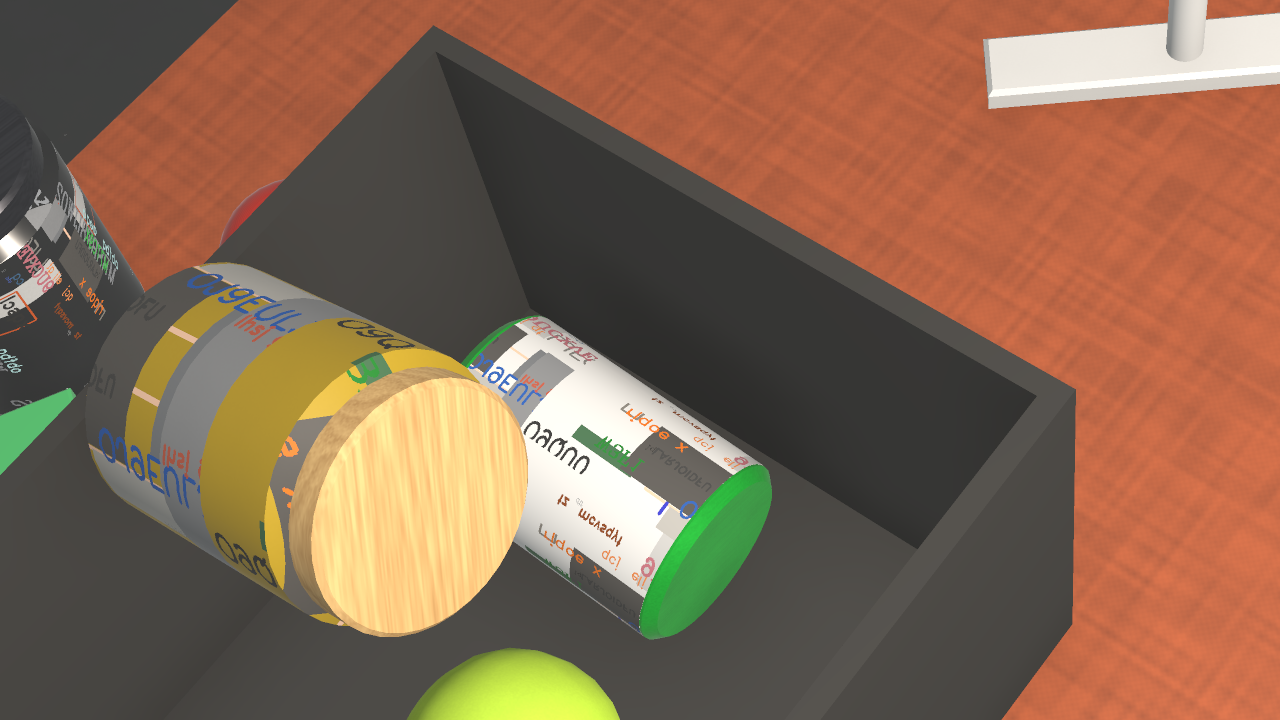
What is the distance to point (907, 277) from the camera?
2.990 ft

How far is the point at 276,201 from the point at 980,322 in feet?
0.945

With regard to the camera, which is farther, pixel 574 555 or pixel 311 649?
pixel 311 649

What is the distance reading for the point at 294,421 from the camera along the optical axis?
2.157 feet

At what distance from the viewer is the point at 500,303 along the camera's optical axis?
2.975ft

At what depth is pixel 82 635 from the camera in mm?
790

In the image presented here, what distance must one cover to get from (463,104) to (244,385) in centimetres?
17.1

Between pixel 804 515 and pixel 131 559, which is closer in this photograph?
pixel 131 559

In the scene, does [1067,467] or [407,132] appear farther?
[407,132]

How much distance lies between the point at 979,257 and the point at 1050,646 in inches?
6.73

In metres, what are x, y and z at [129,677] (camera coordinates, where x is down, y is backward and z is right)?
(0.114, -0.827, -0.183)

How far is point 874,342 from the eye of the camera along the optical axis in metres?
0.731

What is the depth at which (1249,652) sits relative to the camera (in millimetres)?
811

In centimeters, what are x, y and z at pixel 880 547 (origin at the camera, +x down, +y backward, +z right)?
(6.9, -85.0, 8.9)

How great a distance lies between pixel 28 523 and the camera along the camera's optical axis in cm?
73.5

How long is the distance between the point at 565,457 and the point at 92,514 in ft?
0.529

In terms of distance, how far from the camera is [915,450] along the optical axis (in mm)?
776
